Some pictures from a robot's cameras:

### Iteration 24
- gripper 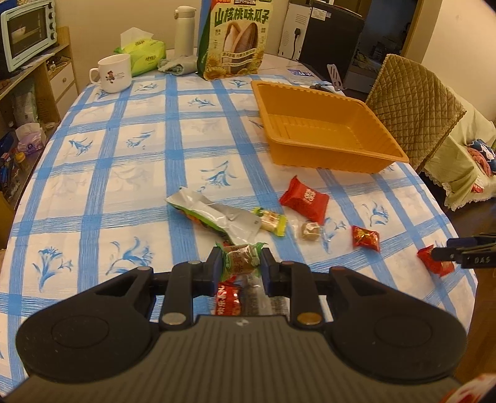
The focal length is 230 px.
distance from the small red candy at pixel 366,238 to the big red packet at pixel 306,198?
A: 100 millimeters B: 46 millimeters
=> A
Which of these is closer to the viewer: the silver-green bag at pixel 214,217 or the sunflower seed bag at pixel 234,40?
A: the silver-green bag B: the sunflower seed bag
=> A
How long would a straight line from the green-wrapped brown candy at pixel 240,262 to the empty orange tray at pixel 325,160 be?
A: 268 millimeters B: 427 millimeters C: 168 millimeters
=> A

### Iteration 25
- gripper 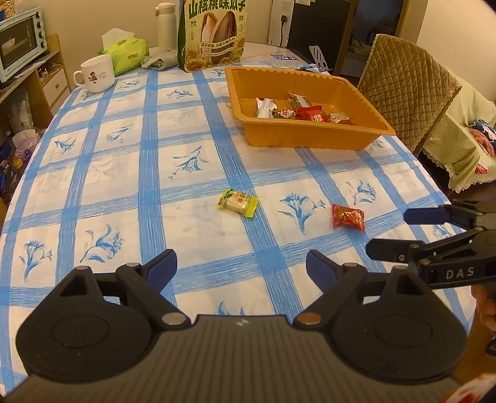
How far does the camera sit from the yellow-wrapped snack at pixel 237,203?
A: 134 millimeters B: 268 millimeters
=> B
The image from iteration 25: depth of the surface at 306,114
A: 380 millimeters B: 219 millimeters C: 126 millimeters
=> A
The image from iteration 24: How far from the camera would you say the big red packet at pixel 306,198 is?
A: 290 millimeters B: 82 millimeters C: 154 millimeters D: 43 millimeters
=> A

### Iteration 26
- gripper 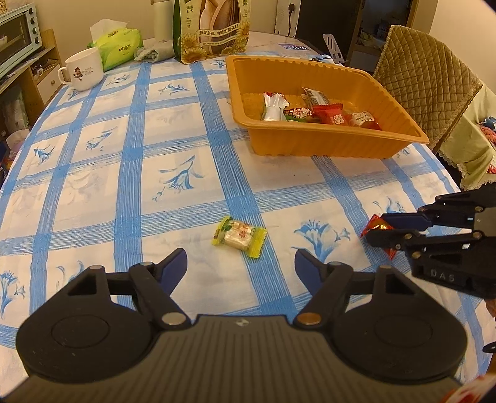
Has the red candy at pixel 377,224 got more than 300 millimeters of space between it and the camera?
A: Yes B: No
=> B
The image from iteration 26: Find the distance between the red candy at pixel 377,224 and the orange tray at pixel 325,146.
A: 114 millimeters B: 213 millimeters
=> A
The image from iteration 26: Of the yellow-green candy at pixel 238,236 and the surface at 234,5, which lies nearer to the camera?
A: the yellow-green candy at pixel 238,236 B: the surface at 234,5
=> A
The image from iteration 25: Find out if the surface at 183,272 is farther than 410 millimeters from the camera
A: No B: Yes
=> A
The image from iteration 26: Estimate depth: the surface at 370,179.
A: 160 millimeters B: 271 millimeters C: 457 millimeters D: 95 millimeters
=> B
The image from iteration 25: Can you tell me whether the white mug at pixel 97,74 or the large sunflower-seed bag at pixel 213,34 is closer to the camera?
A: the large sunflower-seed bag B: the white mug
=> B
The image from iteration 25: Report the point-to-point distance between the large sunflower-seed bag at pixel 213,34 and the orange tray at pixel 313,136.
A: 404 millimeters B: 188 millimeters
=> A
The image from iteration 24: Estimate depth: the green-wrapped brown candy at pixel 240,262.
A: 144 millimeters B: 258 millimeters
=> A
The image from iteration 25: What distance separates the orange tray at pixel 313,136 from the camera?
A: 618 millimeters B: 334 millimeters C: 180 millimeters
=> B
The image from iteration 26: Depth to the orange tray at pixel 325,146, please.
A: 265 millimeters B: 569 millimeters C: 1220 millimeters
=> A
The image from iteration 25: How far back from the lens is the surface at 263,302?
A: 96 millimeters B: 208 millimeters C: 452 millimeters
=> B
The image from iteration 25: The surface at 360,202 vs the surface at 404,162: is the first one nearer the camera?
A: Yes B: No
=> A
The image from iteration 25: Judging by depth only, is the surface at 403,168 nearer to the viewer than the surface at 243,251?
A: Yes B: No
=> B
